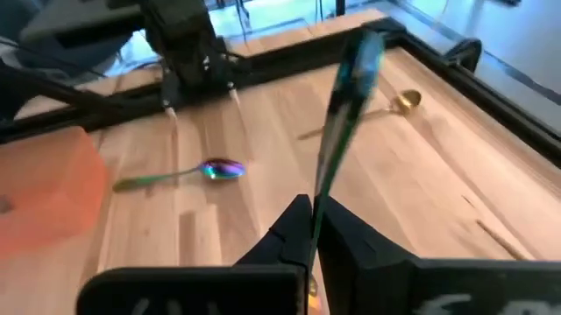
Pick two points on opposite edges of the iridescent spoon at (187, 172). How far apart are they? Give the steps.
Real span ≈ 17.2 cm
Opposite edges: (118, 180), (243, 166)
Span in pixels = √((243 − 118)² + (180 − 166)²) = 126 px
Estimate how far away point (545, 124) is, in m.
0.318
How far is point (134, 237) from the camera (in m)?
0.316
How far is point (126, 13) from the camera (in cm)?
68.4
